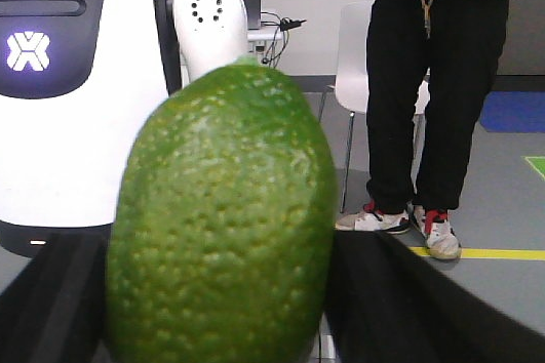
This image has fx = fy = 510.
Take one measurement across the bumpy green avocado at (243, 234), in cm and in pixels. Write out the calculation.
True size ≈ 4.5 cm
Endpoints: (116, 216), (330, 247)
Size in pixels = √((330 - 116)² + (247 - 216)²) = 216 px
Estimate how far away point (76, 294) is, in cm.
9.4
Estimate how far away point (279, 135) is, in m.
0.104
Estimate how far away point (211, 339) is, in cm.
9.6
